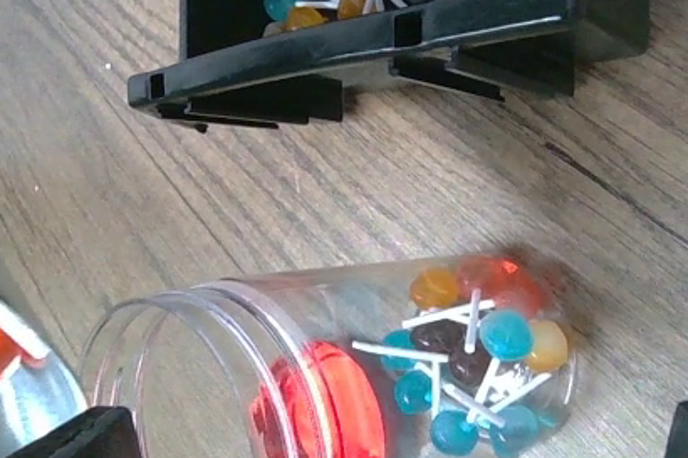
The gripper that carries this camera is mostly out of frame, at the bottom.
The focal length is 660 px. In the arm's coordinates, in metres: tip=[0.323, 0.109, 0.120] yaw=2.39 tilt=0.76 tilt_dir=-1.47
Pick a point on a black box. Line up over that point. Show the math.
Black box: pixel (579, 2)
Spot straight below the gripper: (630, 340)
Error right in the image ≈ 0.016 m, ignoring height (the point only appears left of the landing spot because of the viewpoint)
Error up in the image ≈ 0.071 m
Image right, in the arm's axes = (cos(yaw), sin(yaw)) = (cos(2.39), sin(2.39)) = (-0.731, 0.683)
Image up, in the arm's axes = (-sin(yaw), cos(yaw)) = (-0.683, -0.731)
Move = error right × image right + error up × image up = 0.016 × (-0.731, 0.683) + 0.071 × (-0.683, -0.731) = (-0.060, -0.041) m
Target = tip + move = (0.323, 0.109) + (-0.060, -0.041) = (0.263, 0.068) m
Distance to move = √((-0.060)² + (-0.041)²) = 0.073 m
Lined up before the move (within 0.02 m)? 0.073 ≥ 0.02, so no
